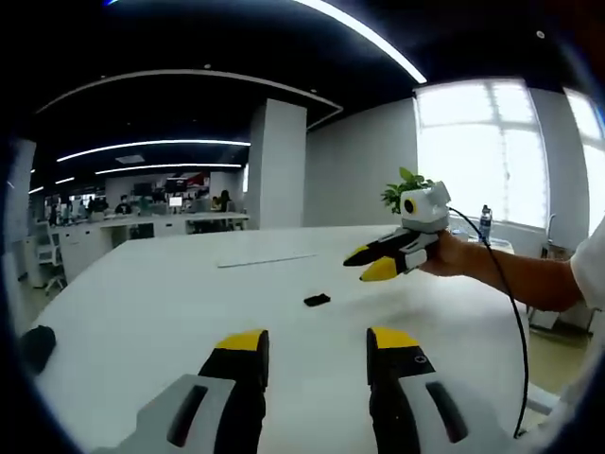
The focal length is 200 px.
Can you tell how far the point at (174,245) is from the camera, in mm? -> 635 mm, roughly.
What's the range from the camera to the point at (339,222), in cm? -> It's 335.3 cm away.
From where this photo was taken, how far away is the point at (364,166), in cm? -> It's about 281.1 cm away.
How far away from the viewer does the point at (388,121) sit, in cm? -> Looks like 235.7 cm.
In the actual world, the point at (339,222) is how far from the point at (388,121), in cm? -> 182.5 cm
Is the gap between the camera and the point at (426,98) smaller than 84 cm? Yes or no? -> no
